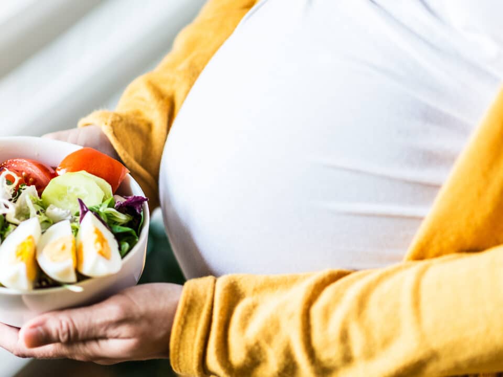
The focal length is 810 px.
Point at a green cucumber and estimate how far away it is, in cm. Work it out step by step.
Pixel: (73, 191)
Opposite edges: (42, 193), (110, 189)
Size in pixels = sqrt((110 - 42)^2 + (193 - 189)^2) = 68 px
Actual size: about 5.4 cm
Distance from the camera = focal length * actual size / size in pixels = 810 * 5.4 / 68 = 64.3 cm
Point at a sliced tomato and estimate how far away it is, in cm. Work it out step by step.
Pixel: (95, 166)
Opposite edges: (64, 158), (126, 174)
Size in pixels = sqrt((126 - 64)^2 + (174 - 158)^2) = 64 px
Actual size: about 5.3 cm
Distance from the camera = focal length * actual size / size in pixels = 810 * 5.3 / 64 = 67.1 cm
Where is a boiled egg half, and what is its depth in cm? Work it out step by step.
Pixel: (96, 248)
Opposite edges: (87, 212), (104, 275)
Size in pixels = sqrt((104 - 87)^2 + (275 - 212)^2) = 65 px
Actual size: about 4.8 cm
Distance from the camera = focal length * actual size / size in pixels = 810 * 4.8 / 65 = 59.8 cm
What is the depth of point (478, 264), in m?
0.600
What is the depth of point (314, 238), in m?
0.667
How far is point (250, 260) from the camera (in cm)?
68.9
